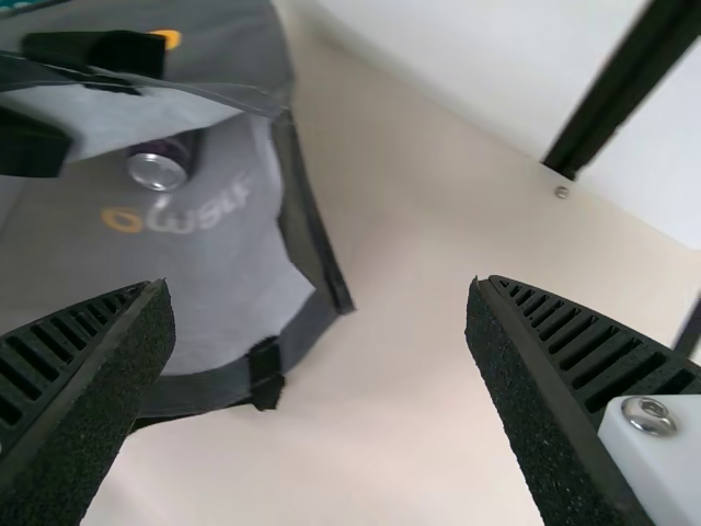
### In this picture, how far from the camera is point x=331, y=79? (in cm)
51.8 centimeters

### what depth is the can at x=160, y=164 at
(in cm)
41.5 centimeters

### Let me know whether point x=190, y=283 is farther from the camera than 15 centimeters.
Yes

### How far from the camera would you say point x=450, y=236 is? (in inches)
17.5 inches

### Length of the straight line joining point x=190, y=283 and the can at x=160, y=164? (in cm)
12.9 centimeters

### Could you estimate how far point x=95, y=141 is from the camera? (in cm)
22.2 centimeters

